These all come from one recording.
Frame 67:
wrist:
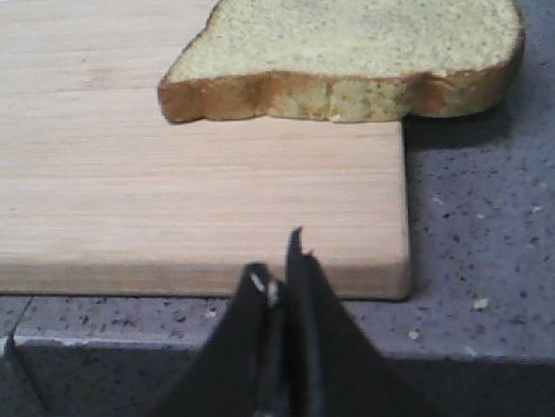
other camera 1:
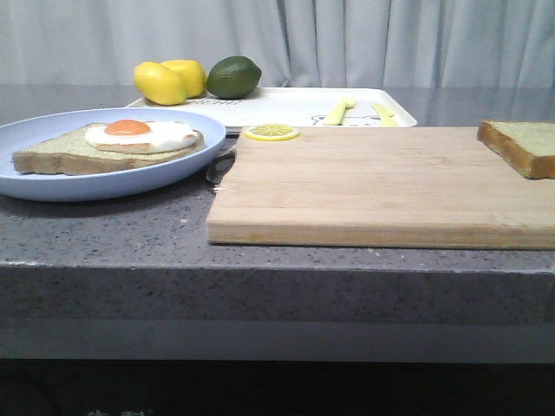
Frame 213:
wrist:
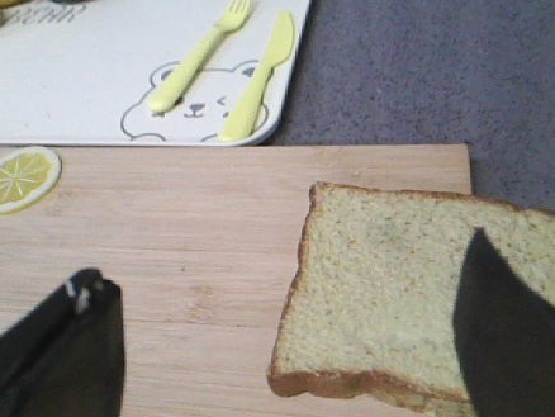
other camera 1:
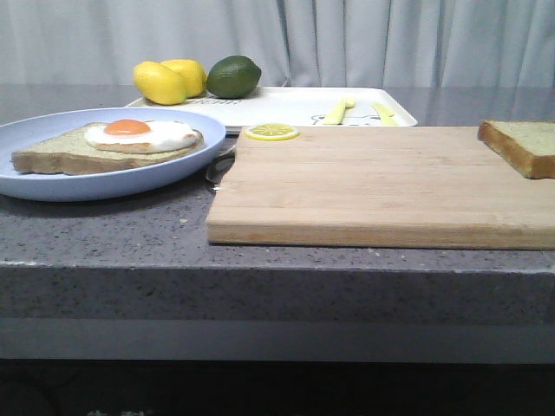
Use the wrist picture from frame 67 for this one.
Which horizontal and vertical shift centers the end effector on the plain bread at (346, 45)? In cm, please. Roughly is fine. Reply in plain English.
In the plane perpendicular to the gripper's axis, the tool must move to align with the plain bread at (346, 45) by 3cm right and 2cm up.
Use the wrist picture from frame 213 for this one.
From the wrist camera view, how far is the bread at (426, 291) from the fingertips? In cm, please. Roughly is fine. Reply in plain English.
Measured from the fingertips, the bread at (426, 291) is 20cm away.
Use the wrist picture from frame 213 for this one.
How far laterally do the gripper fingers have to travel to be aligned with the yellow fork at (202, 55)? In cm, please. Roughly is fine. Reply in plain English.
The lateral shift required before the jaws line up with the yellow fork at (202, 55) is 6cm left.
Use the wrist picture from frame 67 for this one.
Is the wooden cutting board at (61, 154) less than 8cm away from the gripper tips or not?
no
